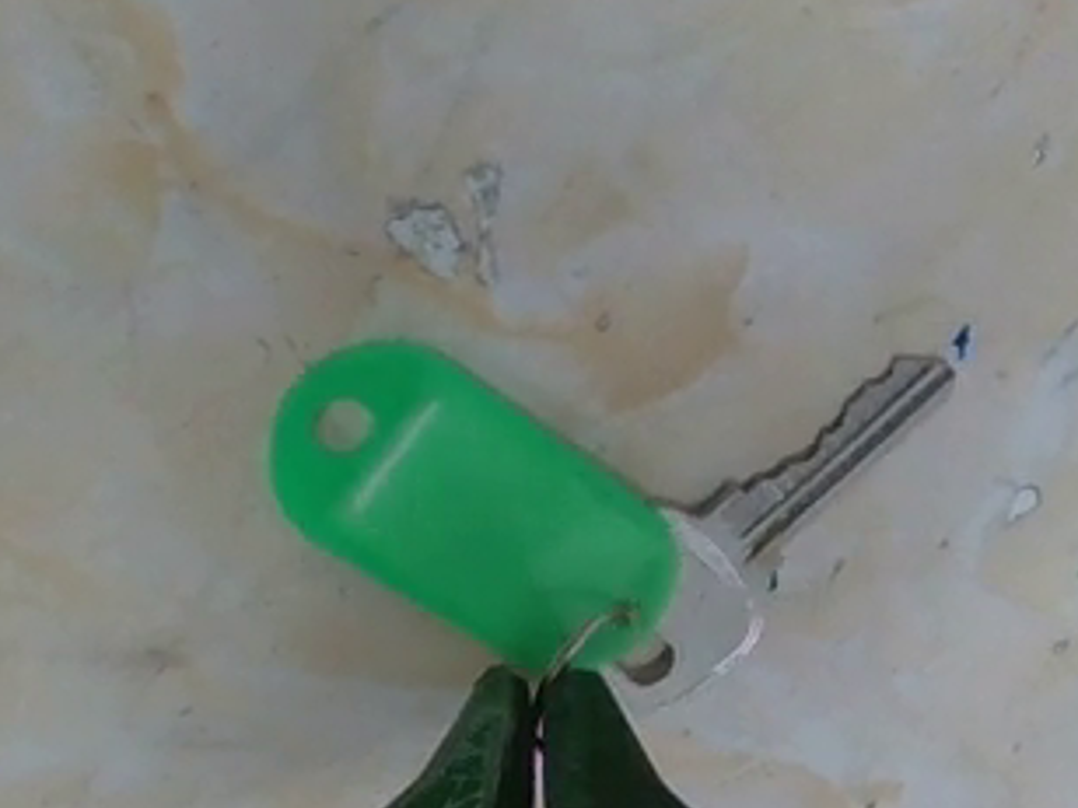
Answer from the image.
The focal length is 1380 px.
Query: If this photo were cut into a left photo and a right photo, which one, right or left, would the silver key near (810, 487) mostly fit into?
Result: Right
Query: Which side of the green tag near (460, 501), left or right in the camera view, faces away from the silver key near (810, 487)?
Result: Left
